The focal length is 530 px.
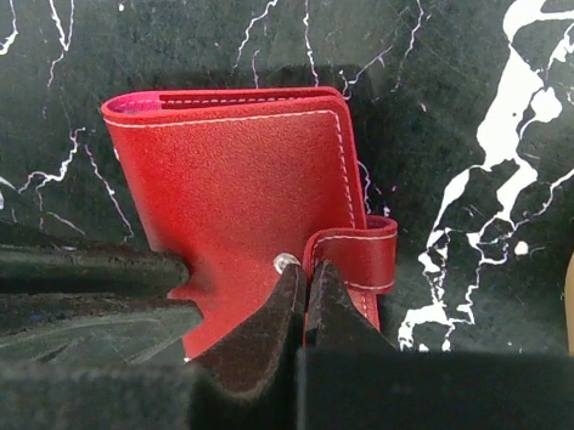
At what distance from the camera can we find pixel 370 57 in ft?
0.451

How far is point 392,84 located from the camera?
0.456 feet

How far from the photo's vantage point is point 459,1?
0.404 ft

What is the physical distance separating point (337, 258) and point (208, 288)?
0.051 metres

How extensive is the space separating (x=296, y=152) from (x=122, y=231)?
91mm

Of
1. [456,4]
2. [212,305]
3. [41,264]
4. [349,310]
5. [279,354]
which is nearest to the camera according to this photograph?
[279,354]

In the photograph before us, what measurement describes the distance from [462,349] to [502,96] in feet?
0.289

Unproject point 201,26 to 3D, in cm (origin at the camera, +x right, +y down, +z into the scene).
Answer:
(-2.4, -5.3, 15.1)

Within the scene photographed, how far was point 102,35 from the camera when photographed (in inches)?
6.45

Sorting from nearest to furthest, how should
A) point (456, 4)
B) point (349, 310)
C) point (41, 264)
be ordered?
point (349, 310)
point (456, 4)
point (41, 264)

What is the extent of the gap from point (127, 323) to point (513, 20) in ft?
0.422

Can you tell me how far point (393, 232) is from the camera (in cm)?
15.0

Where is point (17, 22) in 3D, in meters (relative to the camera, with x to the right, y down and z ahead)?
(-0.084, -0.060, 0.173)

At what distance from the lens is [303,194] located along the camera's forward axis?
0.487 ft

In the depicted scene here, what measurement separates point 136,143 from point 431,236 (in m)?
0.091

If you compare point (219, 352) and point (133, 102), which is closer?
point (219, 352)

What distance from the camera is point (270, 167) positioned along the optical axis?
0.147 metres

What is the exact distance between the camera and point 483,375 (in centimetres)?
3.2

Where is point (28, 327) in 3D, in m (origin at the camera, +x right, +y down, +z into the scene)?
(-0.062, 0.027, 0.134)

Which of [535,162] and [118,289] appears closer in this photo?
[535,162]

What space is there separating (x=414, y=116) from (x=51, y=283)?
0.114 meters

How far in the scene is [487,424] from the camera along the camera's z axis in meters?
0.030

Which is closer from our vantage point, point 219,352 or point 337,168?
point 219,352
